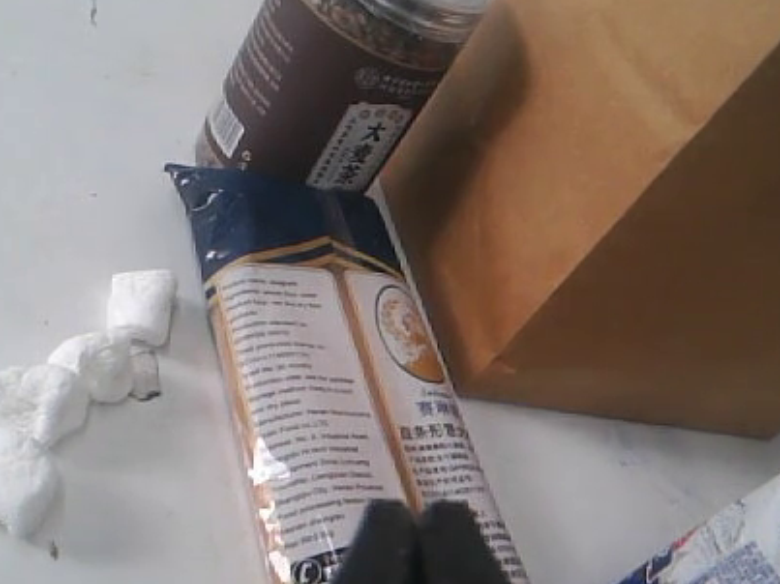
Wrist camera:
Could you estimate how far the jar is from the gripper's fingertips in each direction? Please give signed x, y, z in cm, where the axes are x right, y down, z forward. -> (-1.2, -14.0, 21.1)
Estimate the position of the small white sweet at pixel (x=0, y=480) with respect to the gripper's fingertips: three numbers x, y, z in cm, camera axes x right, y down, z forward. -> (-10.7, 1.1, 13.0)
